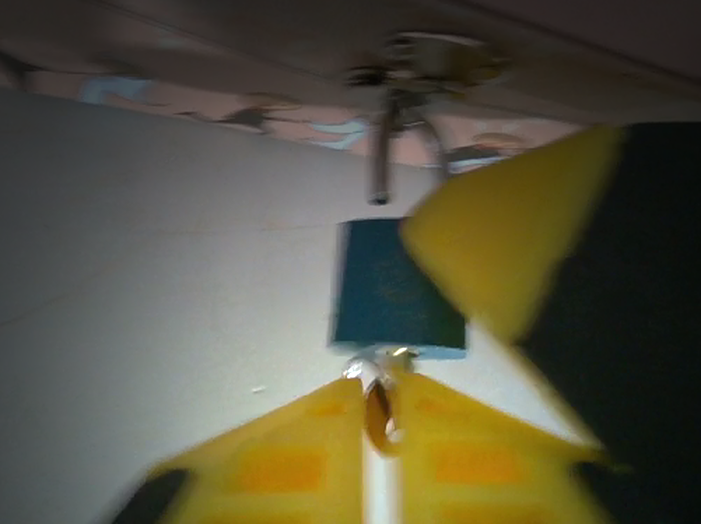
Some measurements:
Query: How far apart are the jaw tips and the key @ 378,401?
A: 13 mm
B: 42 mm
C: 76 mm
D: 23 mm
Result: A: 13 mm
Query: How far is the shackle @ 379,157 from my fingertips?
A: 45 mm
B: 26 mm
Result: A: 45 mm
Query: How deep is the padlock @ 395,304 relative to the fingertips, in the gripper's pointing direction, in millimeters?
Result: 6 mm
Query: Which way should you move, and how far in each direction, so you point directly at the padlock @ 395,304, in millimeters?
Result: right: 3 mm, up: 17 mm
